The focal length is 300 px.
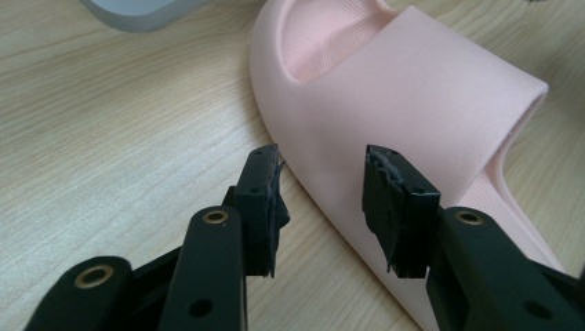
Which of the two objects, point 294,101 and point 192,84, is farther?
point 192,84

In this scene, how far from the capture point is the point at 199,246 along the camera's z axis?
6.3cm

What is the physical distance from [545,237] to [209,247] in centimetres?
24.9

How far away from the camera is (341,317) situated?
150 millimetres

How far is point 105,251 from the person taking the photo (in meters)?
0.128

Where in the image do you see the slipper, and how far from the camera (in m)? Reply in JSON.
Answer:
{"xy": [415, 104], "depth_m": 0.124}

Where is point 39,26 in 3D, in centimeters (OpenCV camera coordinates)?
(-12.6, -6.9, 14.7)

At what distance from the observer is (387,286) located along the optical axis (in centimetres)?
15.7

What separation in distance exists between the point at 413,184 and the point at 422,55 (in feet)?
0.263

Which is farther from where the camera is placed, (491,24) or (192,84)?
(491,24)

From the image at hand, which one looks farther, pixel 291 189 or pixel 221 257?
pixel 291 189

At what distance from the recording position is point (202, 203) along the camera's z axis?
0.146 meters

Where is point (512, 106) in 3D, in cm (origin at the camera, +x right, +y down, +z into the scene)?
(8.5, -2.3, 11.4)

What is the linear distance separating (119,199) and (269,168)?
0.087 meters

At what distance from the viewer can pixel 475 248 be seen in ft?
0.202

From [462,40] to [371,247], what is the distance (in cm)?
10.5

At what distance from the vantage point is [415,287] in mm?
134

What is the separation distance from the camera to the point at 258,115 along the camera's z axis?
17.0 cm
